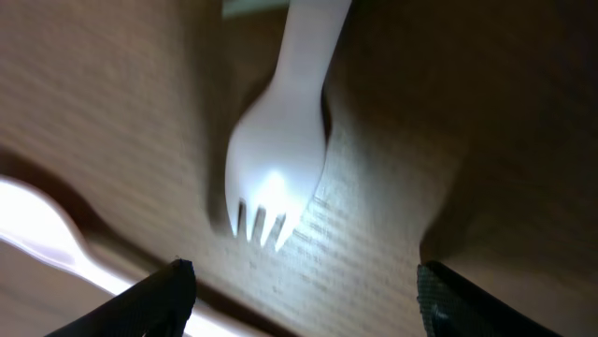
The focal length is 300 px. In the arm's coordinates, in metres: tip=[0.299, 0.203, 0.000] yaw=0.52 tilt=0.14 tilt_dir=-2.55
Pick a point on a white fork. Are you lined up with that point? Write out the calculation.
White fork: pixel (277, 145)
Going straight down, the gripper lands at: (303, 249)
Error right in the image: about -0.007 m
Error up in the image: about 0.042 m
Image right, in the arm's axes = (cos(yaw), sin(yaw)) = (cos(0.52), sin(0.52)) = (0.868, 0.497)
Image up, in the arm's axes = (-sin(yaw), cos(yaw)) = (-0.497, 0.868)
Move = error right * image right + error up * image up = -0.007 * (0.868, 0.497) + 0.042 * (-0.497, 0.868) = (-0.027, 0.033) m
Target = tip + move = (0.299, 0.203) + (-0.027, 0.033) = (0.272, 0.236) m
Distance to move = sqrt((-0.027)^2 + 0.033^2) = 0.043 m
Lined up (within 0.02 m)? 0.043 >= 0.02, so no
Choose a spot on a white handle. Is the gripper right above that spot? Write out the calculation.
White handle: pixel (316, 15)
Going straight down, the gripper lands at: (303, 249)
Error right in the image: about 0.003 m
Error up in the image: about 0.073 m
Image right, in the arm's axes = (cos(yaw), sin(yaw)) = (cos(0.52), sin(0.52)) = (0.868, 0.497)
Image up, in the arm's axes = (-sin(yaw), cos(yaw)) = (-0.497, 0.868)
Move = error right * image right + error up * image up = 0.003 * (0.868, 0.497) + 0.073 * (-0.497, 0.868) = (-0.034, 0.065) m
Target = tip + move = (0.299, 0.203) + (-0.034, 0.065) = (0.265, 0.268) m
Distance to move = sqrt((-0.034)^2 + 0.065^2) = 0.073 m
Lined up (within 0.02 m)? 0.073 >= 0.02, so no
